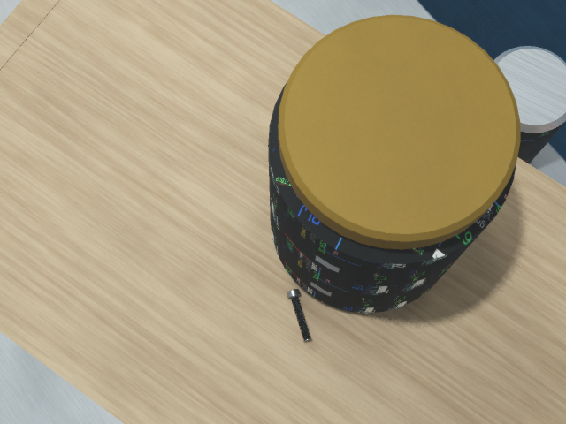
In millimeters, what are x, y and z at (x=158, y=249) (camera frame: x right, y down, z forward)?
(-59, 18, 419)

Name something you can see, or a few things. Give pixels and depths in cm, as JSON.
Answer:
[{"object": "bolt", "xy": [299, 313], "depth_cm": 40.7}]

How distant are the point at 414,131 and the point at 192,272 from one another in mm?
159

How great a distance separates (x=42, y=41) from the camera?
44.8cm

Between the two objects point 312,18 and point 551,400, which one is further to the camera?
point 312,18

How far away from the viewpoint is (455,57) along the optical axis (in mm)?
303

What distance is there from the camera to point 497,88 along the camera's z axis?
0.300 meters

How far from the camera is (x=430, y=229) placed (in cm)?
28.7

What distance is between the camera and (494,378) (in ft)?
1.326

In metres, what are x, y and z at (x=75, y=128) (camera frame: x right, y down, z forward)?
(-0.102, -0.041, 0.436)

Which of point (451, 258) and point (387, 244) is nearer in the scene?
point (387, 244)

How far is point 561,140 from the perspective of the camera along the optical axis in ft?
4.705

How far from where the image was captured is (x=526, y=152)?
2.153ft

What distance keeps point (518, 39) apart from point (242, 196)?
1027 millimetres

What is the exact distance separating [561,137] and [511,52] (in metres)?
0.851

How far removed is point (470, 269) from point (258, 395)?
115mm

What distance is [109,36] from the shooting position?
449 millimetres

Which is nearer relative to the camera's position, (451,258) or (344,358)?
(451,258)
